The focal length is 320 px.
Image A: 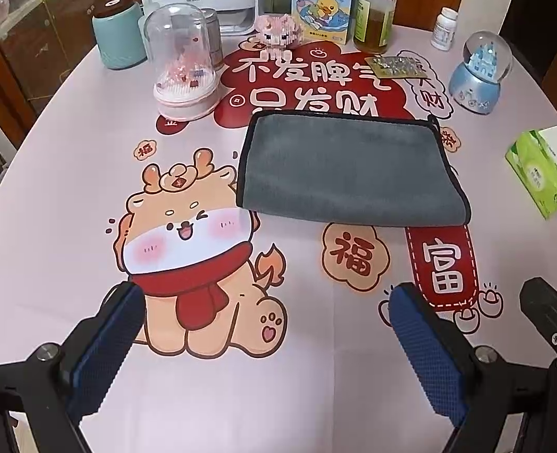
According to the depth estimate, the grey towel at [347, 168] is 40.8 centimeters from the camera.
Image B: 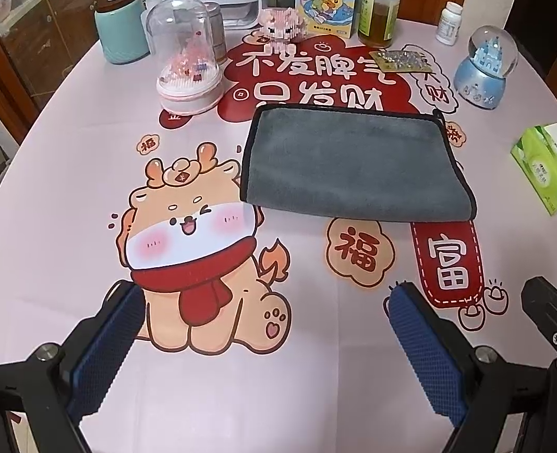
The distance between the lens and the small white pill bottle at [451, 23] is 53.6 centimeters.
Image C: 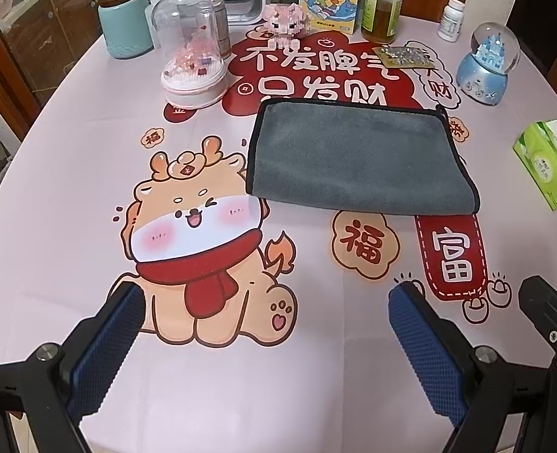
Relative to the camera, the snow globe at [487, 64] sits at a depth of 42.2 centimeters.
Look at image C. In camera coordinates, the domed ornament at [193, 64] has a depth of 39.8 centimeters.
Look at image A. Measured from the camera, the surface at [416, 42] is 61.2 centimeters away.
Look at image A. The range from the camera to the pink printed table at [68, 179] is 40.5 centimeters.
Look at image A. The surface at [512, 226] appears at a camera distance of 37.9 centimeters.
